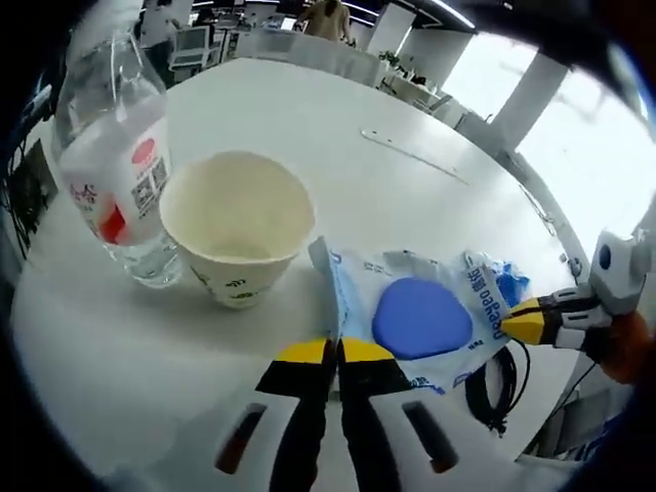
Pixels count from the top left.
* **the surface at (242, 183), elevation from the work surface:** 6.8 cm
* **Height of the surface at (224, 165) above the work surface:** 7.6 cm
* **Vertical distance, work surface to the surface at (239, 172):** 7.3 cm
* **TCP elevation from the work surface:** 2.5 cm
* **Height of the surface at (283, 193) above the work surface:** 7.3 cm
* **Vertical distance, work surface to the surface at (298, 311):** 0.0 cm
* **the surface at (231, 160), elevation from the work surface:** 7.8 cm
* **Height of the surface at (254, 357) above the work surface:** 0.0 cm
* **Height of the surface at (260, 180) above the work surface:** 7.2 cm
